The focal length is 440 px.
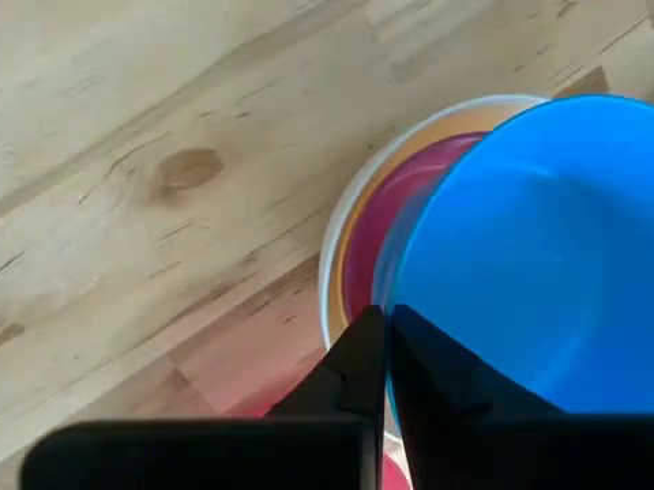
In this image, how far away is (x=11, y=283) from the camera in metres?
0.190

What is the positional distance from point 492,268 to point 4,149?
0.631 feet

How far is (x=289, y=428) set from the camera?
35mm

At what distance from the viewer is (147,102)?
0.190m

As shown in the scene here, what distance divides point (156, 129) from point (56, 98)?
38 millimetres

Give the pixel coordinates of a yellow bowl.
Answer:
(334, 285)

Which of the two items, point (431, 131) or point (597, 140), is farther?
point (431, 131)

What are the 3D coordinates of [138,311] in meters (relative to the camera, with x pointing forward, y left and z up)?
(0.206, 0.086, -0.030)

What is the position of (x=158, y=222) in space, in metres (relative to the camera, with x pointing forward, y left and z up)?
(0.201, 0.075, 0.010)

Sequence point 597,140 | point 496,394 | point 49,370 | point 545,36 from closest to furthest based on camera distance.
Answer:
point 496,394 < point 597,140 < point 49,370 < point 545,36

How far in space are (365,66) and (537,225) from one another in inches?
4.47

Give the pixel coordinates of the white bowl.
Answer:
(335, 233)

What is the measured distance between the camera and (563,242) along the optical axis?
151 millimetres

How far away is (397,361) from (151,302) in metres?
0.153

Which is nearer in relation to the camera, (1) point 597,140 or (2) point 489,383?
(2) point 489,383

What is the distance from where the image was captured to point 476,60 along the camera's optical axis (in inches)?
8.84

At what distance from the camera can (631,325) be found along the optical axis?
0.146 metres

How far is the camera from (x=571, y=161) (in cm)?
13.8

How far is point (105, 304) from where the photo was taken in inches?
7.94
